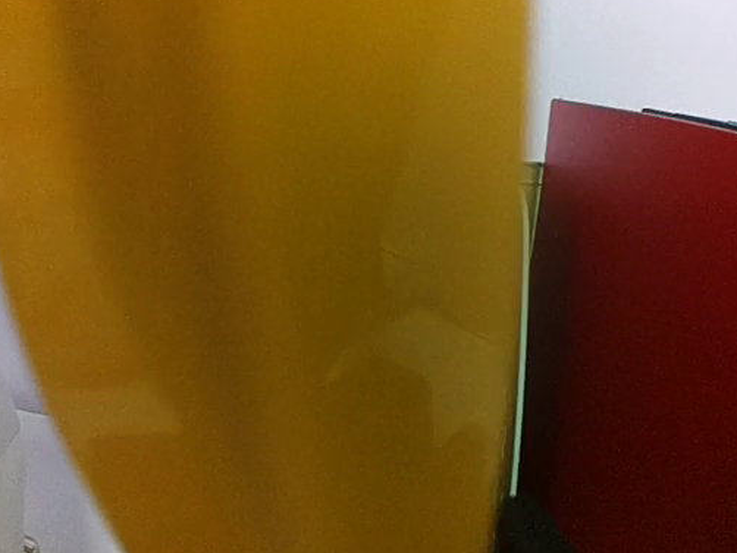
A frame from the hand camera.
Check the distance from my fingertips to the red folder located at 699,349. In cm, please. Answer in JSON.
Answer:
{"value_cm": 7.5}
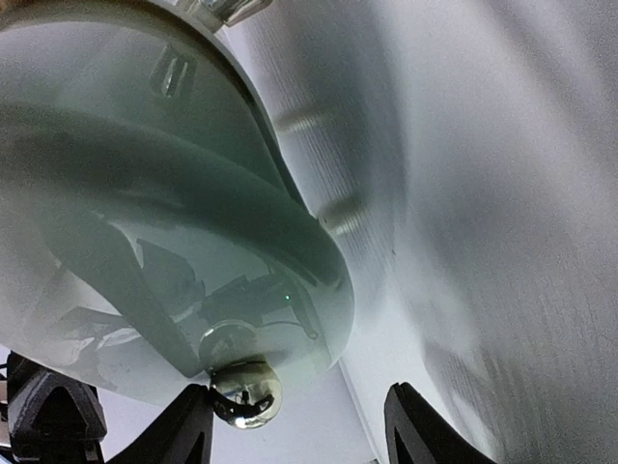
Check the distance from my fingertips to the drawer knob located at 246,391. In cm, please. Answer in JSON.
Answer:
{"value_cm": 1.8}
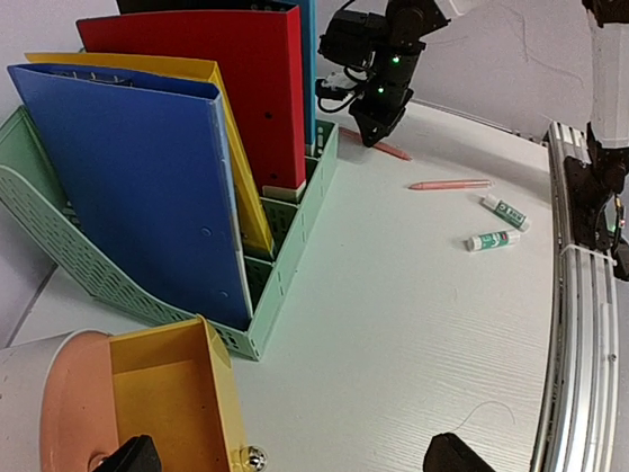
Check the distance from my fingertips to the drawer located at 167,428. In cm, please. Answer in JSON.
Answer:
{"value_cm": 25.3}
